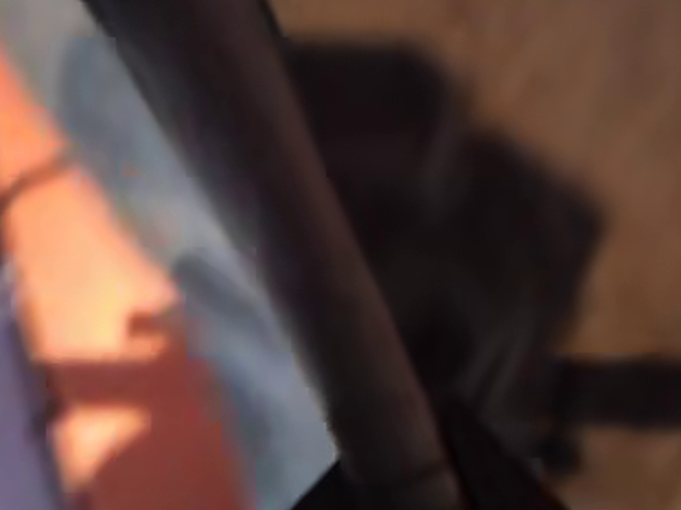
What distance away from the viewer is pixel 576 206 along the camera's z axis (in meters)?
0.267

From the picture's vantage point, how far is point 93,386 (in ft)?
0.896

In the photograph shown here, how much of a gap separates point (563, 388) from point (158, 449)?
0.355ft

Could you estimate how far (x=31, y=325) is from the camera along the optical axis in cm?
27.6

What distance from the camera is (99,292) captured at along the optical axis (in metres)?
0.274

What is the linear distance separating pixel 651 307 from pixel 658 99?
0.058 metres

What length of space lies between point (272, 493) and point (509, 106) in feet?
0.397

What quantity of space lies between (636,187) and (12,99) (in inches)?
6.80

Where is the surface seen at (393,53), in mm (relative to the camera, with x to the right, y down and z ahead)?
(14, -55, 270)

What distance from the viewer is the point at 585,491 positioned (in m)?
0.258

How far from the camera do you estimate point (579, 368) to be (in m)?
0.262

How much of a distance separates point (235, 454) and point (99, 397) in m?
0.039

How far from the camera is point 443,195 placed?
0.264 metres

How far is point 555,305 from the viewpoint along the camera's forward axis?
26.3 centimetres

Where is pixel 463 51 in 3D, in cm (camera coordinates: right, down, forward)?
(3.4, -5.6, 27.0)

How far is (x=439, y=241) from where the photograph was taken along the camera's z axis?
0.261 metres

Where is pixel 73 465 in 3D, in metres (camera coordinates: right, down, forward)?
(-0.070, 0.056, 0.273)

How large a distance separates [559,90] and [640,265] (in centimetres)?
5.3
